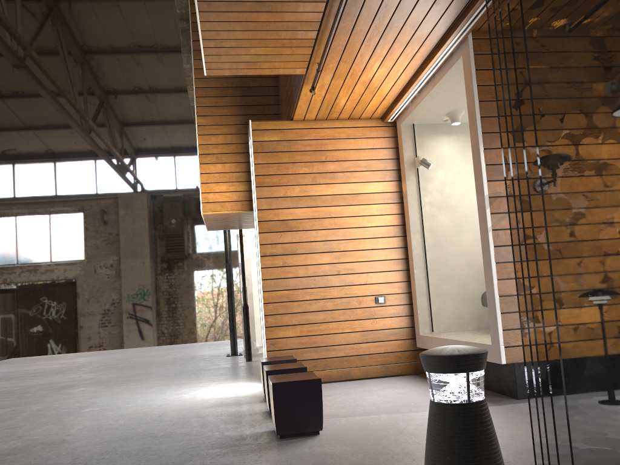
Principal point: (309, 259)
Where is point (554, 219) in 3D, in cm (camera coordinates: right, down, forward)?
(79, -13, 174)

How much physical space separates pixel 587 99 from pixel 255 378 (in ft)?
19.0

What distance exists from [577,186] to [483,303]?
4.33m

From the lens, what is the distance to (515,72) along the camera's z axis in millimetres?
1868

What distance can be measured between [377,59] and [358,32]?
0.54 m

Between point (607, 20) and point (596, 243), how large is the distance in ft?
2.55

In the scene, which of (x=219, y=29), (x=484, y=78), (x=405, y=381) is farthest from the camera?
(x=405, y=381)

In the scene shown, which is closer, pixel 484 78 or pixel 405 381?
pixel 484 78

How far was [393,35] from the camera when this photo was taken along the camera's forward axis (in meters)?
4.43

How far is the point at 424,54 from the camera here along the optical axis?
483 cm

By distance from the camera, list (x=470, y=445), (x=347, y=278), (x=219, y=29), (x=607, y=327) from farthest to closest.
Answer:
(x=347, y=278) → (x=219, y=29) → (x=470, y=445) → (x=607, y=327)

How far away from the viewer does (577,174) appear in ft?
5.81

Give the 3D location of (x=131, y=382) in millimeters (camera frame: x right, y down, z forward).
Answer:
(-2502, 1729, 7501)

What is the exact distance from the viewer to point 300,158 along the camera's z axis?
6.26 m

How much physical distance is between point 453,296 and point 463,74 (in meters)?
2.46

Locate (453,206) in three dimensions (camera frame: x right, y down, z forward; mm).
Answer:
(1683, -615, 6276)

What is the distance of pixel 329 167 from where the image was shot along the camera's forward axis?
6302 mm

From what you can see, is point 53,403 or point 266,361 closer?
point 266,361

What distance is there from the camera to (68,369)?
1036cm

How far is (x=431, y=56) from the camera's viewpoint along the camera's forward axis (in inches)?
190

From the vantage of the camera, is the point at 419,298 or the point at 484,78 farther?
the point at 419,298

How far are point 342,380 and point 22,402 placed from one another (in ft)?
12.6

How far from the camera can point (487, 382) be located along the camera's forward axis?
4906mm
